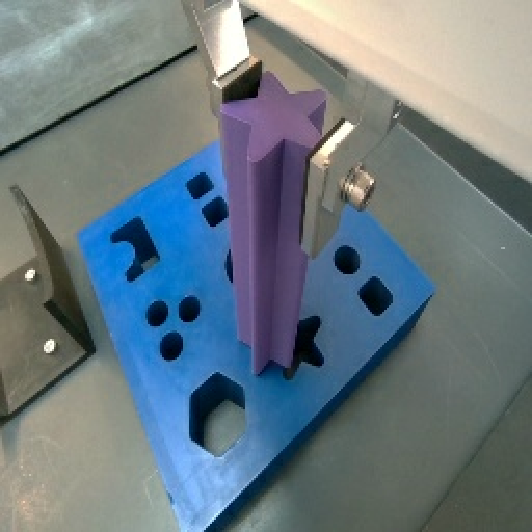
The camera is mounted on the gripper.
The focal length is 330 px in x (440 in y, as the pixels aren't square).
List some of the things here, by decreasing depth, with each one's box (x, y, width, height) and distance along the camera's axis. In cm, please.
1. black metal bracket: [0, 187, 96, 231], 31.0 cm
2. blue block with holes: [79, 143, 355, 387], 28.2 cm

